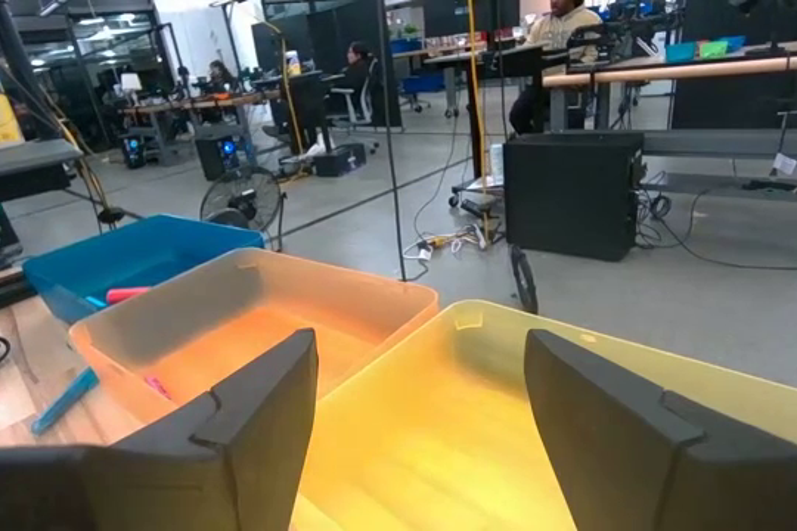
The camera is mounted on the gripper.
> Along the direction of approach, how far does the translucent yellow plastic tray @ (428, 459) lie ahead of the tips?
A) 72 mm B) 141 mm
B
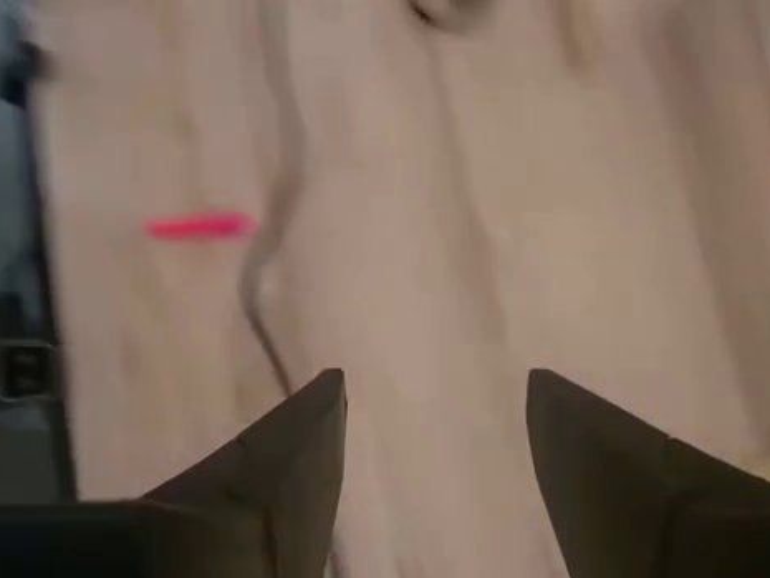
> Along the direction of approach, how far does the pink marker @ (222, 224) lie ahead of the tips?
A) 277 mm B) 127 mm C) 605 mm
A
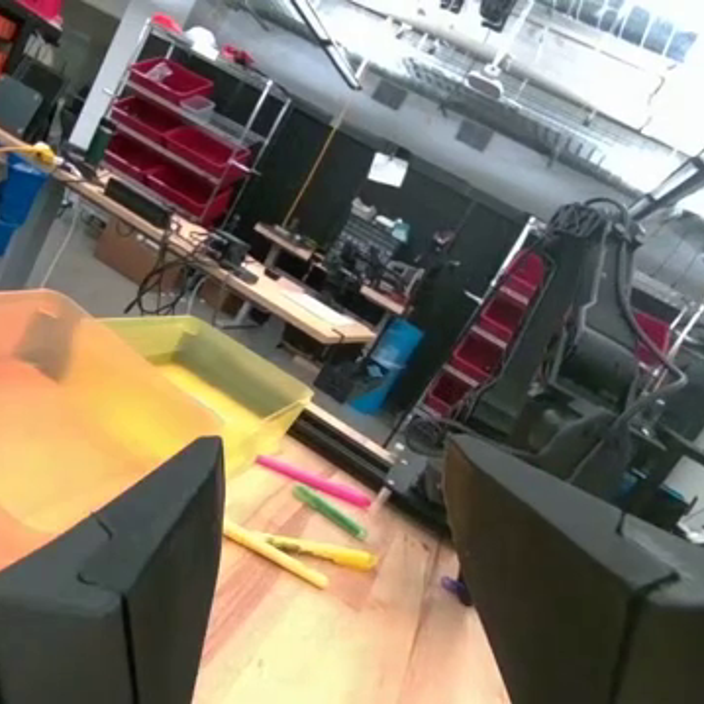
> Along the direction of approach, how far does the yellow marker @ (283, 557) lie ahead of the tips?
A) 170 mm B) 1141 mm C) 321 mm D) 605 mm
C
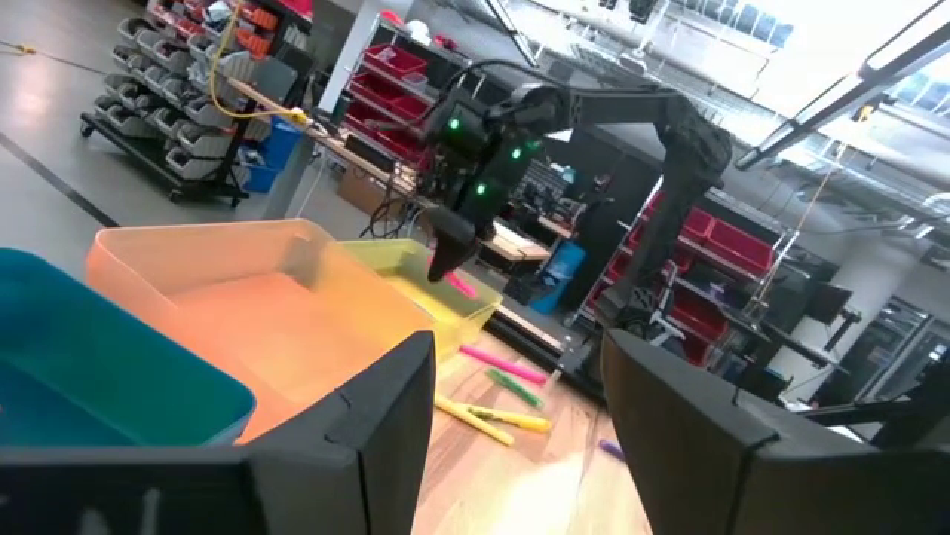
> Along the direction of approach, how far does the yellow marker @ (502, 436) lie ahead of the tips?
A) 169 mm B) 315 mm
B
